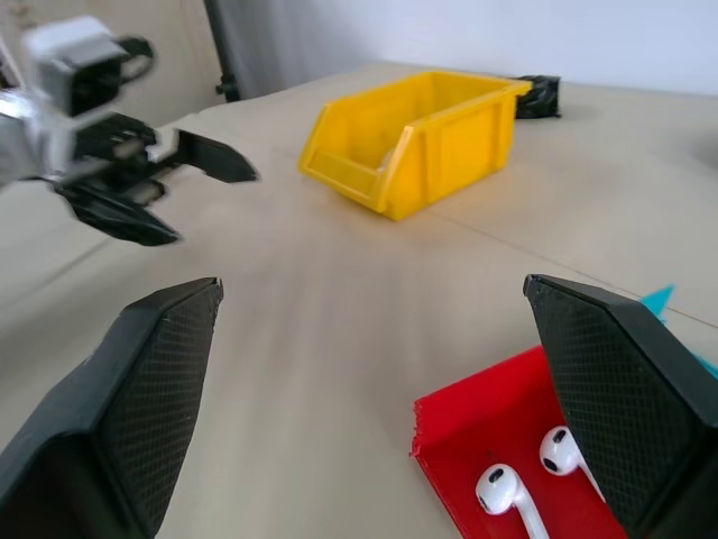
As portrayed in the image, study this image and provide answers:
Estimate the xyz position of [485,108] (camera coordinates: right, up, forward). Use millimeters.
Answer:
(117, 142, 390)

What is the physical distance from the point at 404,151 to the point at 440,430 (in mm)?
223

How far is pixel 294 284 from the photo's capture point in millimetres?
356

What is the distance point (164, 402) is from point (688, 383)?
0.076 meters

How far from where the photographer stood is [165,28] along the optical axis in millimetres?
893

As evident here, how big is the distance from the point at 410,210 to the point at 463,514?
0.256m

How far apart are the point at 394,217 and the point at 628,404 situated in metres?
0.327

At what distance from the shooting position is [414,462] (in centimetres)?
21.3

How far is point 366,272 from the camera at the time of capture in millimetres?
355

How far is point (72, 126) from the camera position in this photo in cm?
26.9

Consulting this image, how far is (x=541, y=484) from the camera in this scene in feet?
0.629

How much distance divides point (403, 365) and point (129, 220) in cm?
19.1

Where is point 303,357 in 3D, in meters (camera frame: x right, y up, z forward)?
(-0.032, -0.057, 0.282)

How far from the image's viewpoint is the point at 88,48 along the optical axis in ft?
0.811

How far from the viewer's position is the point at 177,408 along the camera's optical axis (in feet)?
0.242

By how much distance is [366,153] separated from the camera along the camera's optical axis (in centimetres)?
46.7

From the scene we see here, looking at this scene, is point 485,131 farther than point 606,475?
Yes

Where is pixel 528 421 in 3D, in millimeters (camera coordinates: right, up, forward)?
(87, -76, 218)

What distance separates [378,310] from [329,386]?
0.236 ft

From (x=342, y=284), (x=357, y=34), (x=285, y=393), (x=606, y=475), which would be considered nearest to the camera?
(x=606, y=475)

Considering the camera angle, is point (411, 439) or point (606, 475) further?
point (411, 439)

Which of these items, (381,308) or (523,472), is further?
(381,308)

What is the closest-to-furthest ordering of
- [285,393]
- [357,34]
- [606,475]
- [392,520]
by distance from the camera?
[606,475] → [392,520] → [285,393] → [357,34]
